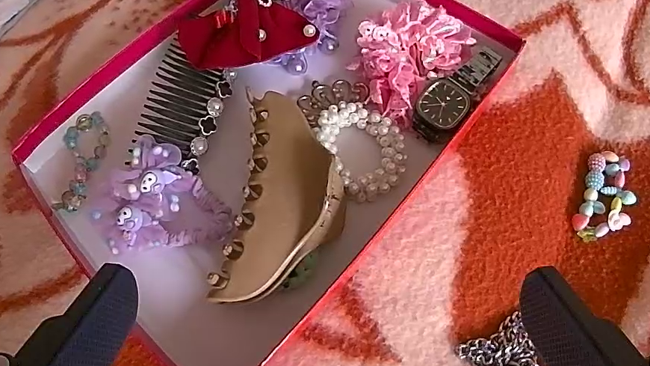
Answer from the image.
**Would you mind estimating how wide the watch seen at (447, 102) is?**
0.027 m

